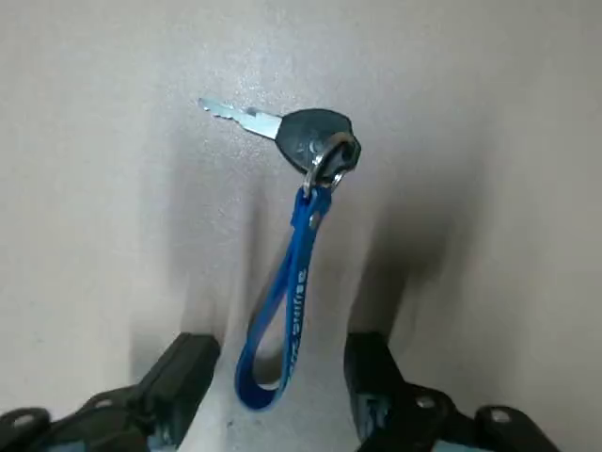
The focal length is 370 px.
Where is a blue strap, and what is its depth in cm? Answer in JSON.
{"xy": [292, 277], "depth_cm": 14.2}
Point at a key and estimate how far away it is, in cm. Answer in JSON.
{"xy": [302, 132], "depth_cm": 14.1}
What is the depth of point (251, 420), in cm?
16.4
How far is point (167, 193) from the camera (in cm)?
14.9
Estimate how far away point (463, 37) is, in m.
0.143
